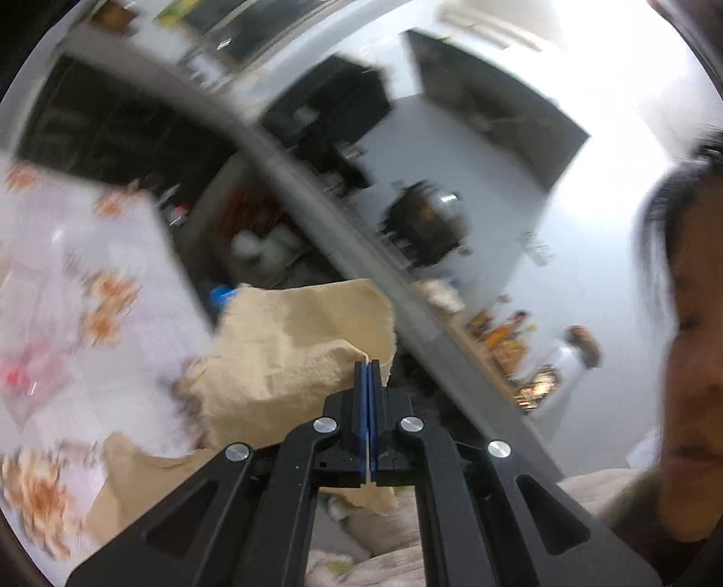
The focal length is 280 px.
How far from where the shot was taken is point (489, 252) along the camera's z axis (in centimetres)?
110.5

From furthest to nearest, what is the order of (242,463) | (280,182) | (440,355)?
(280,182), (440,355), (242,463)

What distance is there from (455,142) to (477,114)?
0.623ft

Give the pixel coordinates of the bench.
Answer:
(68, 271)

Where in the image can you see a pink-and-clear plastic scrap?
(27, 375)

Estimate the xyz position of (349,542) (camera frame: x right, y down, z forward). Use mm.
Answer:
(-48, 889, 748)

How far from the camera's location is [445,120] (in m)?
1.172

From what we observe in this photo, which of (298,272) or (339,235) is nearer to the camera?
(339,235)

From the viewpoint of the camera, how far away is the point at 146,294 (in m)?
0.380

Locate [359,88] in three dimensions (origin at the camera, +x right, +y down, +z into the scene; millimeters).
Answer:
(-16, -1007, 1020)

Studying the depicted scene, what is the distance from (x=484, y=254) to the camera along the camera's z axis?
3.643 ft

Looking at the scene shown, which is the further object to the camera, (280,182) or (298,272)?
(298,272)

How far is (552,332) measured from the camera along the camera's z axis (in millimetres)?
1011

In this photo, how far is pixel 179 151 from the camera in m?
1.036

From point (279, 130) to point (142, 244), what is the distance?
1.014 m

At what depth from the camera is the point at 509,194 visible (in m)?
1.092

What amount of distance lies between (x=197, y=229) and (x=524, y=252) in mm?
1423

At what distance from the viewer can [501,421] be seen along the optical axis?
0.637 meters

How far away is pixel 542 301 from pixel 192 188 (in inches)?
69.63
